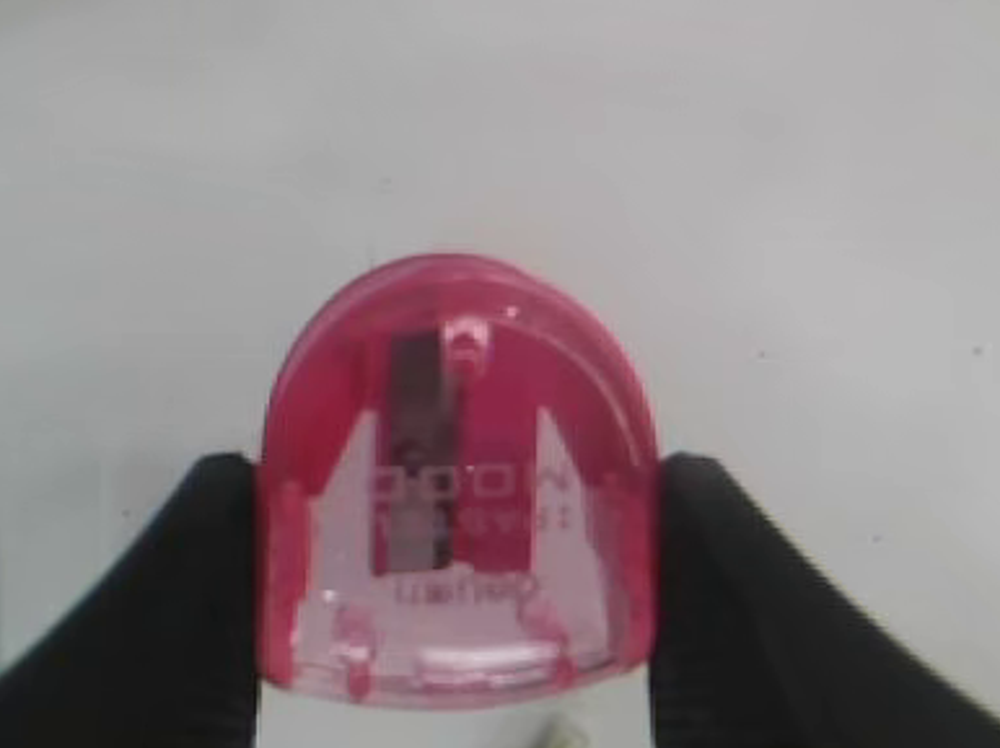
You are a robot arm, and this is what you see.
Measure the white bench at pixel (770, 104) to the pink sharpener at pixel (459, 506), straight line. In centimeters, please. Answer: 15.5
